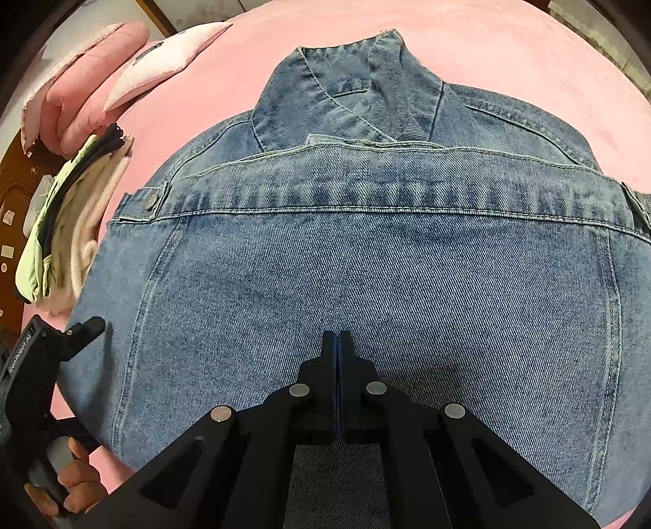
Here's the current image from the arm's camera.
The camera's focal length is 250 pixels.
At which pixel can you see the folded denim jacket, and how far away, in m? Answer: column 366, row 252, 0.128 metres
